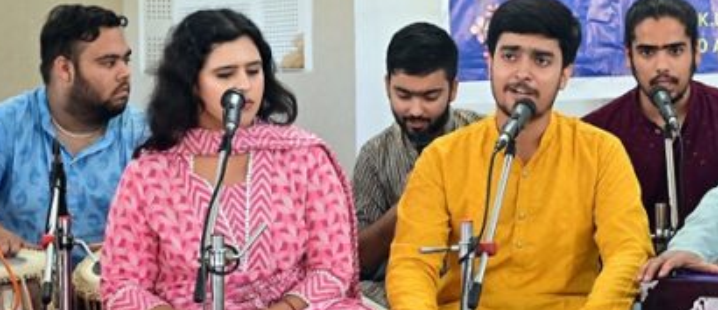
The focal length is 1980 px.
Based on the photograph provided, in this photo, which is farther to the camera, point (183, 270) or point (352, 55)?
point (352, 55)

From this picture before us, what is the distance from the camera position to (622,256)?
5318mm

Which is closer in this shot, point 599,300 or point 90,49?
point 599,300

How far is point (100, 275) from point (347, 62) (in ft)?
11.7

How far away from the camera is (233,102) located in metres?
4.70

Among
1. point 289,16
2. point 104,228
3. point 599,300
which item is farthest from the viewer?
point 289,16

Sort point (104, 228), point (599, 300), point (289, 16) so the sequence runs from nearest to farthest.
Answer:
1. point (599, 300)
2. point (104, 228)
3. point (289, 16)

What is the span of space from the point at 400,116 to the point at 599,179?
109cm

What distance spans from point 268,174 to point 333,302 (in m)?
0.39

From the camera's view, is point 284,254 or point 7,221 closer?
point 284,254

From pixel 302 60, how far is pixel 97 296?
331 centimetres

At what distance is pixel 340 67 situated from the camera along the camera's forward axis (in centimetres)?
907

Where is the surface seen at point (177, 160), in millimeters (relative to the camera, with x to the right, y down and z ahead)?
(-499, 15, 5454)

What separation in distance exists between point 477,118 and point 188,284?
1.52 metres

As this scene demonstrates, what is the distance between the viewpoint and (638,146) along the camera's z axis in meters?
6.11

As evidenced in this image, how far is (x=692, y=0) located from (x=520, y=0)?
167cm

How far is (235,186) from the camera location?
17.8 feet

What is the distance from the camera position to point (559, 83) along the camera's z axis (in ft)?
18.0

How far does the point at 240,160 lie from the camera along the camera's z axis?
5.46 meters

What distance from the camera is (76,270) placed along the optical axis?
5.86 metres

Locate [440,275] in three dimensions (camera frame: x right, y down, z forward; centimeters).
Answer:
(23, 35, 564)

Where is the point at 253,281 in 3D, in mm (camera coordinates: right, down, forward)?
(-290, 345, 5410)

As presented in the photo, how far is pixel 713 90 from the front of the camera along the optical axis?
245 inches
